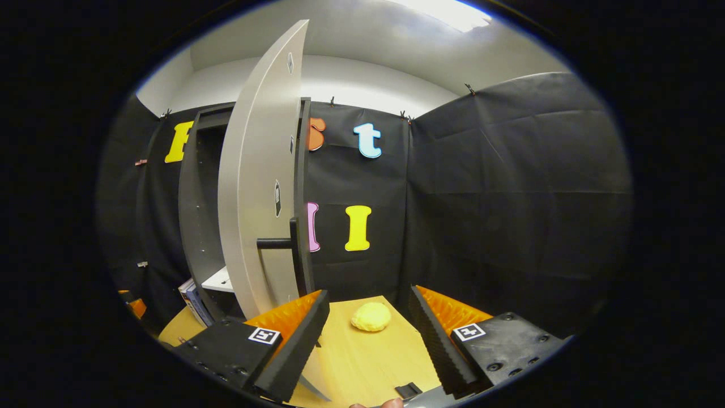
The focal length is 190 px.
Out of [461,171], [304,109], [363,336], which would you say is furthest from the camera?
[461,171]

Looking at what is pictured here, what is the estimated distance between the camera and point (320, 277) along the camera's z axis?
946mm

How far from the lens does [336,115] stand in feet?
3.240

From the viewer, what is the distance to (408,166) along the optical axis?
117.2 cm

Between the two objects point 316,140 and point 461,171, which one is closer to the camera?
point 461,171

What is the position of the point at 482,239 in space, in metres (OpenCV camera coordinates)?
(0.502, 0.152, 0.632)

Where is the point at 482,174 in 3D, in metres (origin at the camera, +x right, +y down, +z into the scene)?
(0.517, -0.164, 0.650)

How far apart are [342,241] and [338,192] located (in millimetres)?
316

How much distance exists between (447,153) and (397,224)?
0.579 metres

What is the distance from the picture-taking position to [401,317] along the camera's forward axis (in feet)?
2.103

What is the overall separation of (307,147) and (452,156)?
0.726 m

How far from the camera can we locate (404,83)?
1.416 m

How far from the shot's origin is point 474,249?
26.22 inches

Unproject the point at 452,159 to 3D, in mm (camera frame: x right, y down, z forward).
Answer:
(458, -283, 817)

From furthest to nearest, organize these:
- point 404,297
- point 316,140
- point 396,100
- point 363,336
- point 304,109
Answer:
point 396,100 → point 404,297 → point 316,140 → point 363,336 → point 304,109

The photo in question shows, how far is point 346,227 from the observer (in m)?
1.010

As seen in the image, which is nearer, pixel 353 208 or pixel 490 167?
pixel 490 167

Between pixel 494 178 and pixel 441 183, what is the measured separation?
32.3 cm

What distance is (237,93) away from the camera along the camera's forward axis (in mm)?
736

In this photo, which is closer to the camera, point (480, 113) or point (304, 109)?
point (304, 109)

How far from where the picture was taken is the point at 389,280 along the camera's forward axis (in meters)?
1.114

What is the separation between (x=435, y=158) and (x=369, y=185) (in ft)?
1.414

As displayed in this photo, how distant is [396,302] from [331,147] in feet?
4.106
